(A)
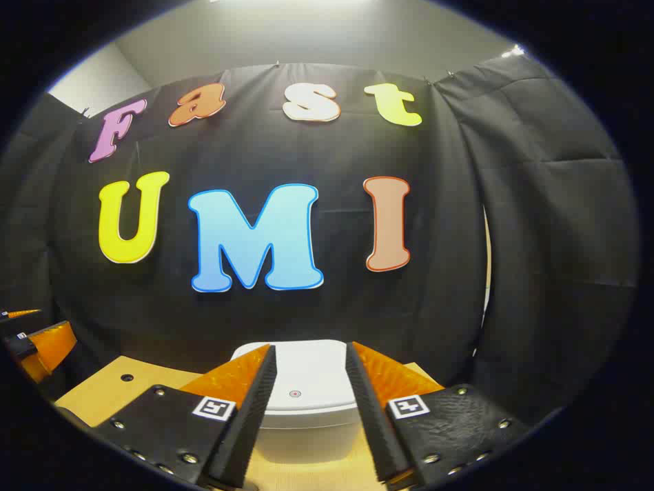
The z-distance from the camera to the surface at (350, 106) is 60 cm.
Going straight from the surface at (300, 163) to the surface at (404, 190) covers 30 cm.
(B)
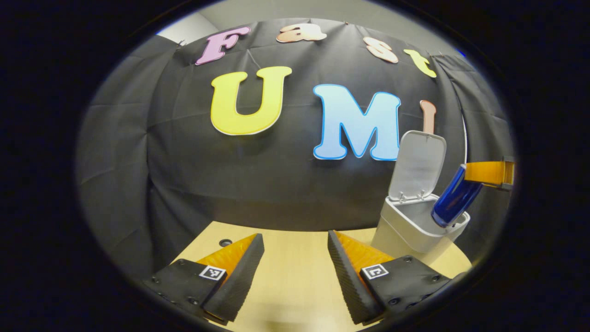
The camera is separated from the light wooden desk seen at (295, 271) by 39 cm.
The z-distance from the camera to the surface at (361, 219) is 59 cm.
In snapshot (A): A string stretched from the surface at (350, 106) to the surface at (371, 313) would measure 75 cm.
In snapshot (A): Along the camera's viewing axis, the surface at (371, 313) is 60 cm out.
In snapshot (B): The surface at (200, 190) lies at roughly 58 cm from the camera.
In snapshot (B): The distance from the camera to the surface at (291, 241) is 56 cm.
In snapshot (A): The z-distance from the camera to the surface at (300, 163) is 54 cm.
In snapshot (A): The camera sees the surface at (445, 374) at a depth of 62 cm.
